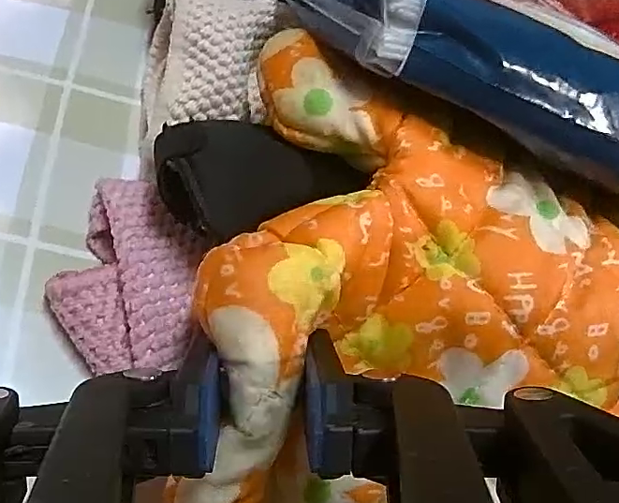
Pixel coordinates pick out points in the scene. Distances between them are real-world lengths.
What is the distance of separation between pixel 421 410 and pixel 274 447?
0.162 feet

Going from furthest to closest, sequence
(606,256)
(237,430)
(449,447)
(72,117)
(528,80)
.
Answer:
1. (72,117)
2. (606,256)
3. (528,80)
4. (237,430)
5. (449,447)

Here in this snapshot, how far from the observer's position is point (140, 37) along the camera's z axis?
0.822 feet

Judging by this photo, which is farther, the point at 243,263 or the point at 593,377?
the point at 593,377

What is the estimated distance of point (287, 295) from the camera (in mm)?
137

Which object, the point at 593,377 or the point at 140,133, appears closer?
the point at 593,377

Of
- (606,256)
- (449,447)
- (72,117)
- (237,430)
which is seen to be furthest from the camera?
(72,117)

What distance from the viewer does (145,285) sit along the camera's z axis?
0.183 m

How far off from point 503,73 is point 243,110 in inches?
3.05

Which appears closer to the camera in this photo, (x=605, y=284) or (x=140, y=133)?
(x=605, y=284)

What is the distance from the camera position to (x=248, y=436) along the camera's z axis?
0.132 m

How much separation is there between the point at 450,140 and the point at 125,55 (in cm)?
12.9

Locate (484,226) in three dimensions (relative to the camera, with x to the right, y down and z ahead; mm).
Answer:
(46, -6, 179)

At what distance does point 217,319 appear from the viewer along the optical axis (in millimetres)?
134

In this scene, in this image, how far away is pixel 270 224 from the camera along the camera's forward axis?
15.5cm

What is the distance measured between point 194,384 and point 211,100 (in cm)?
11.1

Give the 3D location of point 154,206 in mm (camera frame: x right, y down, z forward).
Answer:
(-44, -13, 197)

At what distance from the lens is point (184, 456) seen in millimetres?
100

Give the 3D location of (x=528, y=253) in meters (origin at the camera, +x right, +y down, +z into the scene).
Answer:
(0.058, 0.001, 0.180)

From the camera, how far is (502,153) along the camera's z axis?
189 millimetres

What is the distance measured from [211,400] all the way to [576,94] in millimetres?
123

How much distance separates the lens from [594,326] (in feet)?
0.588

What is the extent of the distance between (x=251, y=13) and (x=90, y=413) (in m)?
0.157
